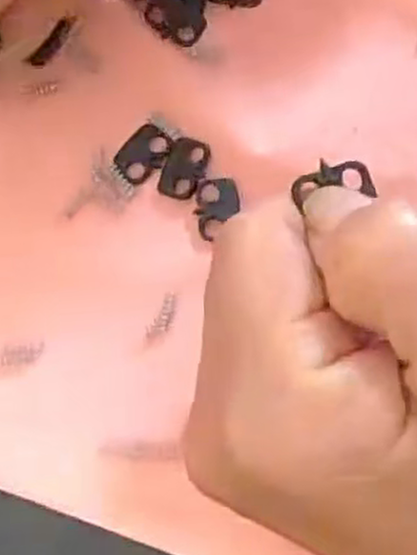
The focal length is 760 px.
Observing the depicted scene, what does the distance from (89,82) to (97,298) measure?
66mm

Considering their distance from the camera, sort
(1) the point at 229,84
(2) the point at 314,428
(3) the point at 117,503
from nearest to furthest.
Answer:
(2) the point at 314,428
(3) the point at 117,503
(1) the point at 229,84

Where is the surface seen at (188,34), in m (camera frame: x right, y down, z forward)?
(-0.006, -0.074, 0.227)

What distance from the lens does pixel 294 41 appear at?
0.225m

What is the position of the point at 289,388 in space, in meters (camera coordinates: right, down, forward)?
(0.014, 0.019, 0.132)

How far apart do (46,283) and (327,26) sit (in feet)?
0.373

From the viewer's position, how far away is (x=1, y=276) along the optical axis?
0.699 ft

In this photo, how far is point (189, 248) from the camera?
21.3 cm

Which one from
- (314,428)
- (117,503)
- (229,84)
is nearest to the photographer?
(314,428)

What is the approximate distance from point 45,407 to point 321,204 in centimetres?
9.9

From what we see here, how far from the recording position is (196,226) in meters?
0.215

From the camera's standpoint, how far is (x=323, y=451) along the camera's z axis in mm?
127

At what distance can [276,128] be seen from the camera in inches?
8.52

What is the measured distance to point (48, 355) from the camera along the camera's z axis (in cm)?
21.1

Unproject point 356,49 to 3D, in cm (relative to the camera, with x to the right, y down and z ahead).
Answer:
(4.5, -6.9, 22.3)

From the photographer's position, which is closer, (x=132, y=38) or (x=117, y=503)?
(x=117, y=503)

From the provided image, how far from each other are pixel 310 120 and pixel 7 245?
0.306 feet

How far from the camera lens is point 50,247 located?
21.4 cm

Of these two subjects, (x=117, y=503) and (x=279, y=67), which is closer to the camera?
(x=117, y=503)

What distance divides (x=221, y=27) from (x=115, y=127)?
46 millimetres

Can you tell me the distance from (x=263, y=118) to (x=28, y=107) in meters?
0.070

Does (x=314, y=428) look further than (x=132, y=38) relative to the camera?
No

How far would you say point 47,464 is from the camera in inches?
8.00
